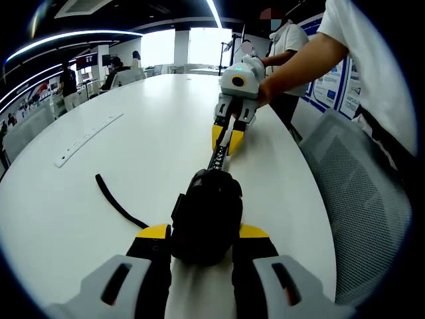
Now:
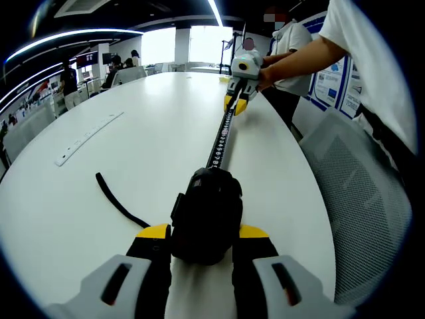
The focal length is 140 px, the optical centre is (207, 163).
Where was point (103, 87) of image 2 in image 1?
[102, 88]
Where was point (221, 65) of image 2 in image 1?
[220, 67]
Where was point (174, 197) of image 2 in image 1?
[175, 198]
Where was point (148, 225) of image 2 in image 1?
[147, 226]
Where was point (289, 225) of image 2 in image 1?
[288, 226]
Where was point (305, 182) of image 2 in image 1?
[304, 183]
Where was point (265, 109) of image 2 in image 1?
[265, 111]
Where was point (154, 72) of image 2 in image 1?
[153, 74]
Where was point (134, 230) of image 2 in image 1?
[133, 231]
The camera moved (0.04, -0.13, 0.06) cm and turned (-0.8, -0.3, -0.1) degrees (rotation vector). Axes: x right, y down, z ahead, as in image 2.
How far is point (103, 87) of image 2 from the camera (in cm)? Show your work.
Match in image 1: (102, 88)
Lens distortion: too large to triangulate
Depth by eye ~ 201.0 cm
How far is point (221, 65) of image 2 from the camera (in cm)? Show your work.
Match in image 1: (220, 67)
Lens distortion: too large to triangulate
Depth by eye ~ 249.9 cm
